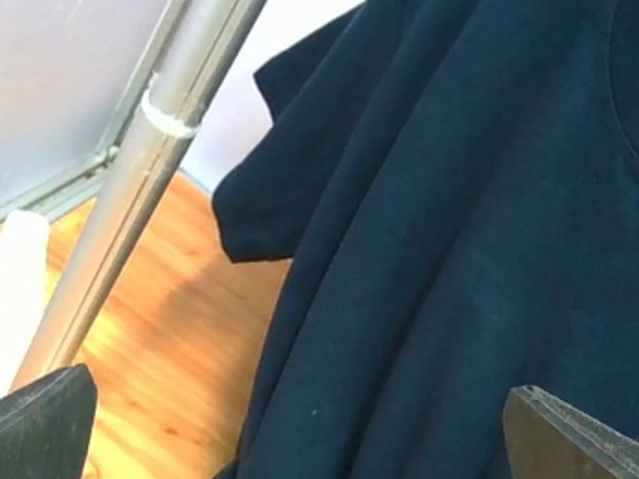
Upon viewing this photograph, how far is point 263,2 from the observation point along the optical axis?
0.248 meters

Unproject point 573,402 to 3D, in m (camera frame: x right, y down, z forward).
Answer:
(0.110, 0.071, 0.307)

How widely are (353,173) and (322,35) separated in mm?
159

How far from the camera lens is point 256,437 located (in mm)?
403

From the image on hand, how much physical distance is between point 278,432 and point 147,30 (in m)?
0.418

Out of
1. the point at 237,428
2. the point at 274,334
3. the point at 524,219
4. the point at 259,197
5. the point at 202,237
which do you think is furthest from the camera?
the point at 202,237

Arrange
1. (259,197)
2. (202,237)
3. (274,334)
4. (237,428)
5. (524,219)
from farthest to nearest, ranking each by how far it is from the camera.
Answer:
(202,237)
(237,428)
(259,197)
(274,334)
(524,219)

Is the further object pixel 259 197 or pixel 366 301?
pixel 259 197

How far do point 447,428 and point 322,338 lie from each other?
85 mm

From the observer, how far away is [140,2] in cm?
61.0

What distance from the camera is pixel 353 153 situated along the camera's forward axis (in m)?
0.404

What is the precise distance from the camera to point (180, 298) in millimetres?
596

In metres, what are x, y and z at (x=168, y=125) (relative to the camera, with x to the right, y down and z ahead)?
(-0.056, -0.042, 0.268)

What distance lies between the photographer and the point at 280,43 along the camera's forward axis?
68.3cm

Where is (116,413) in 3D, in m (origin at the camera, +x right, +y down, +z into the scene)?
(-0.139, 0.119, 0.478)

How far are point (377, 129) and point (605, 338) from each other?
163mm

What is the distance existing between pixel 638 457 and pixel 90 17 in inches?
20.96

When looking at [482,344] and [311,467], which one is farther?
[311,467]

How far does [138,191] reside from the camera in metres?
0.286

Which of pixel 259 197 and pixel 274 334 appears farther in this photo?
pixel 259 197

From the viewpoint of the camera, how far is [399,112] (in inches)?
15.37

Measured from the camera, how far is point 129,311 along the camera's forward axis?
55.3cm

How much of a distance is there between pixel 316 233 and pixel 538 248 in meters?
0.129
